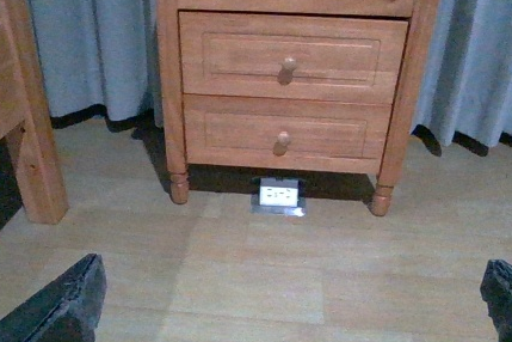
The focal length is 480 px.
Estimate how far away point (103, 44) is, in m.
1.11
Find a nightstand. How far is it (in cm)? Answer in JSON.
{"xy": [292, 42], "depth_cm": 78.0}
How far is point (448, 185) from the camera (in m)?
1.06
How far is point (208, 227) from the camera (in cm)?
92.6
